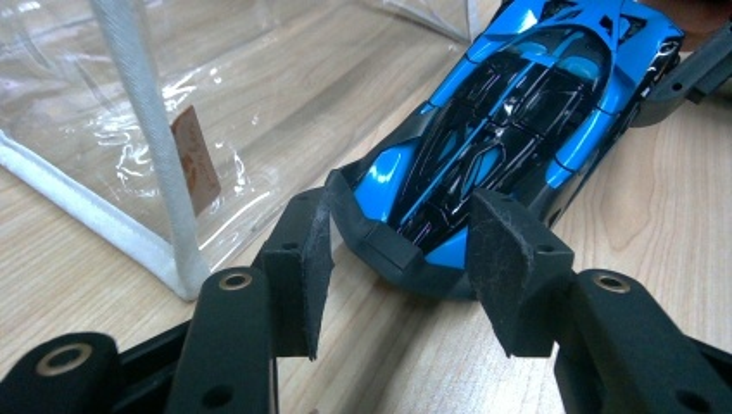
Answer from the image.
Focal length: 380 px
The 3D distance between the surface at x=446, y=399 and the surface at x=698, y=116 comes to 9.8 in.
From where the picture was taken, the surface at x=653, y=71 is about 5.2 in away.
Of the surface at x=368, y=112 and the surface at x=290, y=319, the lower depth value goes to the surface at x=290, y=319.
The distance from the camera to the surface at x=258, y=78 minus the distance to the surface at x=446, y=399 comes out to 3.7 in.
